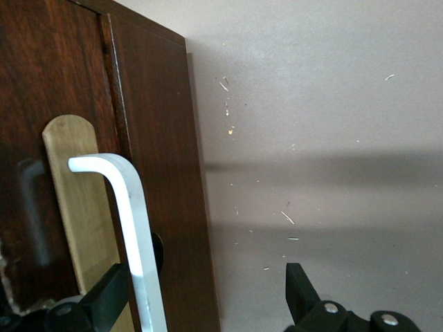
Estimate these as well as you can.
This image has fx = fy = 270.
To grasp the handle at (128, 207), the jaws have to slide left.
